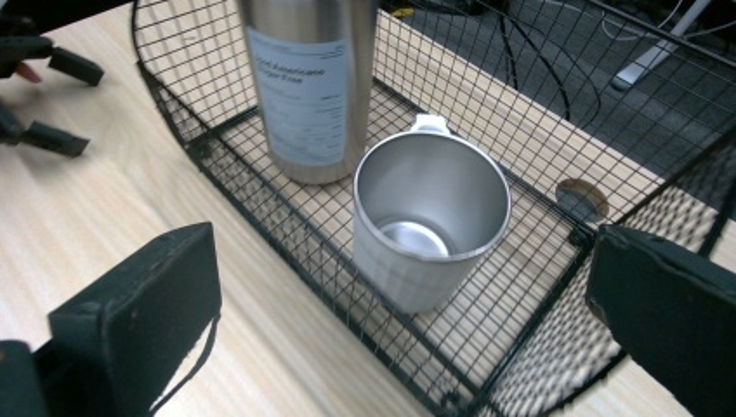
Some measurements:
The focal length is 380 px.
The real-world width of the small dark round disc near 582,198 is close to 5.0 cm.
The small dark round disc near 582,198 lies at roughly 35.3 cm from the camera.
